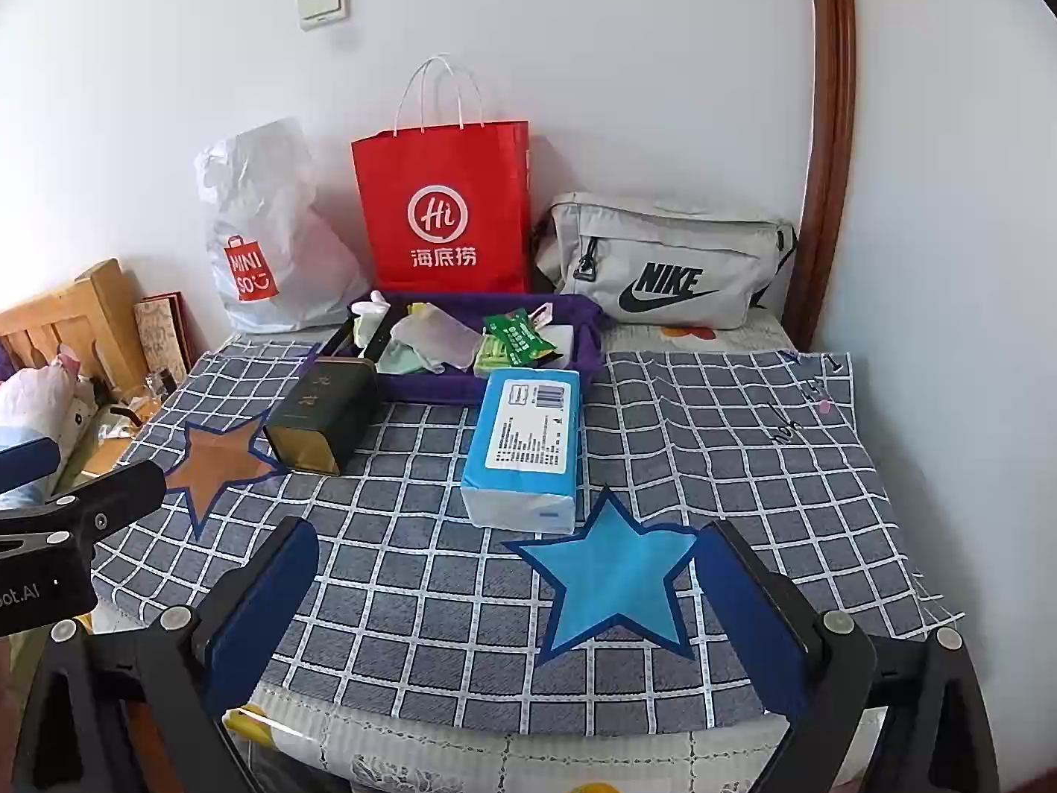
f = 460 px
Which object, the blue box located at (x=520, y=464) or the grey Nike pouch located at (x=653, y=262), has the smaller real-world dimensions?

the blue box

If the robot picked up the green wipes packet located at (x=525, y=343), which way would it have to carry it in the image to reach the blue box located at (x=520, y=464), down or up?

down

Which way, closer to the camera or farther from it, must the blue box located at (x=520, y=464) be carried to arrive at the green wipes packet located at (x=525, y=343)?

farther

To reach the blue box located at (x=520, y=464), which vertical direction in the picture must the grey Nike pouch located at (x=653, y=262) travel?

down

Which is it for the grey Nike pouch located at (x=653, y=262) to reach the blue box located at (x=520, y=464): farther from the camera, or closer to it?

closer

